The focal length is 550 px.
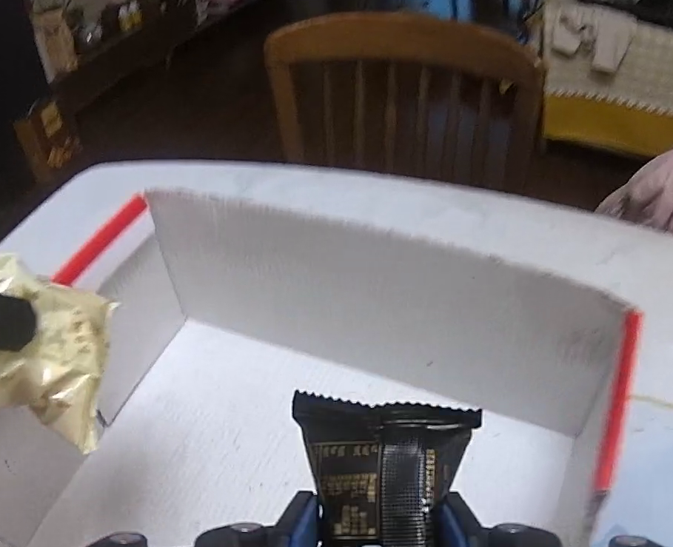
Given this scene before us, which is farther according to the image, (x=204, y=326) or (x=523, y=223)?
(x=523, y=223)

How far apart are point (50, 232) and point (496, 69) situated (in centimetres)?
64.0

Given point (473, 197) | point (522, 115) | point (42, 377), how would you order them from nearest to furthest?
point (42, 377) < point (473, 197) < point (522, 115)

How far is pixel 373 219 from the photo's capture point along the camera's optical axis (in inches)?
17.85

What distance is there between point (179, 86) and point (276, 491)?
286.6 cm

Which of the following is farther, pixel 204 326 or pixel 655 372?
pixel 204 326

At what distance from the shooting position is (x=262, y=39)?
3249 mm

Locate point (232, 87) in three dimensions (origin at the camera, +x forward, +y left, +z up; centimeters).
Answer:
(265.0, 52.9, 94.9)

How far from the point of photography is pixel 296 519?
0.109 meters

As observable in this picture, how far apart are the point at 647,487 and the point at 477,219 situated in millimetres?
255

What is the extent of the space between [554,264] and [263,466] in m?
0.258

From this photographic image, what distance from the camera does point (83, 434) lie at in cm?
19.7

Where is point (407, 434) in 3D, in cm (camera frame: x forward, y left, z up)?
(13.2, -1.7, -4.0)

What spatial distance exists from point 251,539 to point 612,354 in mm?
198

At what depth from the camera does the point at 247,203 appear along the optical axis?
29.4cm

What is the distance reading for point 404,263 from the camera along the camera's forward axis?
26.9 centimetres

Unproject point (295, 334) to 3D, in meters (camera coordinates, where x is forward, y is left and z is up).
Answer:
(0.341, 0.025, -0.037)

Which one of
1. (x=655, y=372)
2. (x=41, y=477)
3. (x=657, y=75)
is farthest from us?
(x=657, y=75)

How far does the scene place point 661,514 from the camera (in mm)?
242

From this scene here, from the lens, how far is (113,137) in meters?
2.400

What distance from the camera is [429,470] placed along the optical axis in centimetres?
12.5

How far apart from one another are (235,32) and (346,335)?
363.9 cm

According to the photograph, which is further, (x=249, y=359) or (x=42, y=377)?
(x=249, y=359)
